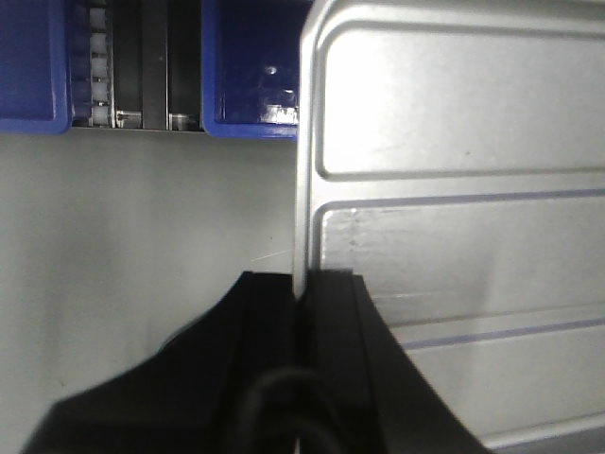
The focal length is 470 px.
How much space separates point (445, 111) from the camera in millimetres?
136

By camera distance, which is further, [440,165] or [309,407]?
[440,165]

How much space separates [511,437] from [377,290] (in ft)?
0.292

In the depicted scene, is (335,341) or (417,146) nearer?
(335,341)

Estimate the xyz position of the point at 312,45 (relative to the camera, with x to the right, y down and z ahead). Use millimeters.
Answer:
(5, -42, 122)

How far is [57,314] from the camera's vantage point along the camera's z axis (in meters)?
0.925

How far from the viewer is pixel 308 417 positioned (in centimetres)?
6.9

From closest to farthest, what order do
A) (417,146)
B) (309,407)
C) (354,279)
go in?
1. (309,407)
2. (354,279)
3. (417,146)

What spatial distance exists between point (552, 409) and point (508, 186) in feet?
0.308

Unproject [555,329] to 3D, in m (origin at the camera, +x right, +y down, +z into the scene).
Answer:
(0.095, 0.044, 0.166)

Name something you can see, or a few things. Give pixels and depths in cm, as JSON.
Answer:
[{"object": "tray", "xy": [454, 189], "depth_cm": 14.3}]

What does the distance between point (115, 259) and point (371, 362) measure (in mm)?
930

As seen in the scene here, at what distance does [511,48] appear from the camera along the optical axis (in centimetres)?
13.8

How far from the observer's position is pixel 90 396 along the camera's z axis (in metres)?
0.061

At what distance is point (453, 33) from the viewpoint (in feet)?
0.436

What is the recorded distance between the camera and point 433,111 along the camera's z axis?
0.136m

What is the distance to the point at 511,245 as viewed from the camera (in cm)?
15.3

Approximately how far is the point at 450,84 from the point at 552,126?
0.039m
